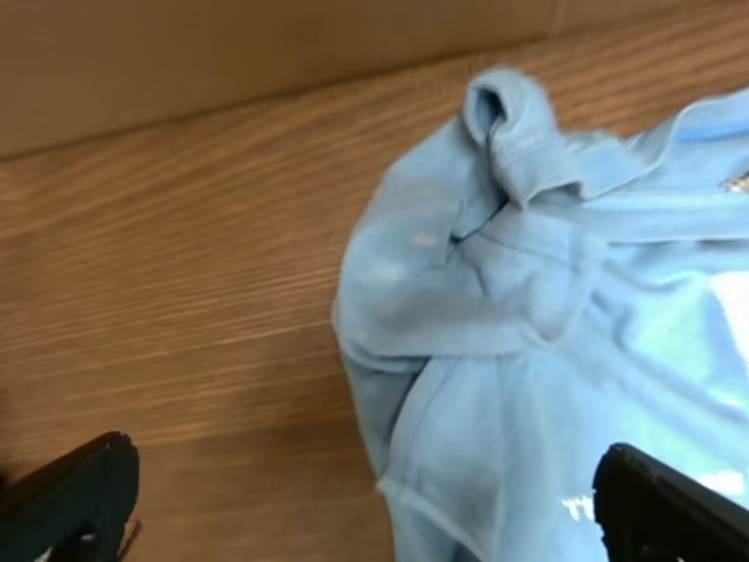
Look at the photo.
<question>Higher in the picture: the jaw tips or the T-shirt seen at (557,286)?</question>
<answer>the T-shirt seen at (557,286)</answer>
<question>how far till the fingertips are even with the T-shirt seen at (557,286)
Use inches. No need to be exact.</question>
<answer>4 inches</answer>
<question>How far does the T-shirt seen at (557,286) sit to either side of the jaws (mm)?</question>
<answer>right by 74 millimetres</answer>
